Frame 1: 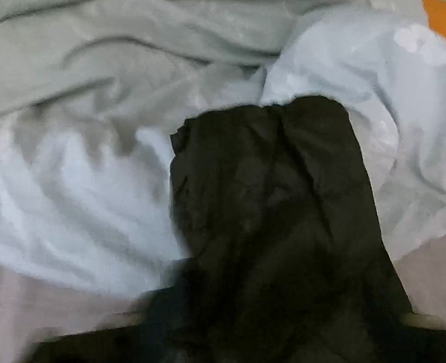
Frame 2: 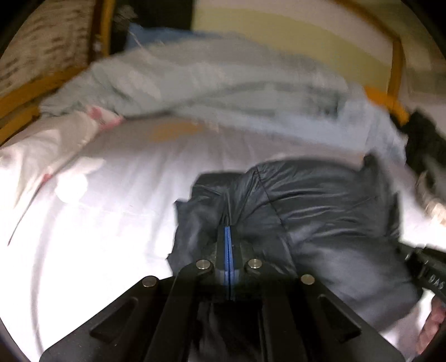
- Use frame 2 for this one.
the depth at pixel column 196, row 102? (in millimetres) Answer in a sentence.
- The photo places pixel column 196, row 102 at a depth of 472 mm.
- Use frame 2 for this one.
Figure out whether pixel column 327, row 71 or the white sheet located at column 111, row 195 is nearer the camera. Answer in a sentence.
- Depth-wise, of the white sheet located at column 111, row 195 and pixel column 327, row 71, the nearer is the white sheet located at column 111, row 195.
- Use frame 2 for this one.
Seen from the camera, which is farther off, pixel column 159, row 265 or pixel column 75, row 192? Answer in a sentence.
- Comparing how far pixel column 159, row 265 and pixel column 75, row 192 are from the camera, the farther is pixel column 75, row 192.
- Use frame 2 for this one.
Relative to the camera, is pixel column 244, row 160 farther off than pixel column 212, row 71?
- No
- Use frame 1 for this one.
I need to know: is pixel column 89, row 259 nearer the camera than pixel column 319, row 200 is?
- No
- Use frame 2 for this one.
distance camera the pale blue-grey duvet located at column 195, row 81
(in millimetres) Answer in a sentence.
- Judging by eye, the pale blue-grey duvet located at column 195, row 81 is 432 mm from the camera.
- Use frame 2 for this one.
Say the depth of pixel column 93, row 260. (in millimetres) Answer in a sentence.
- The range from the camera to pixel column 93, row 260 is 135 mm.
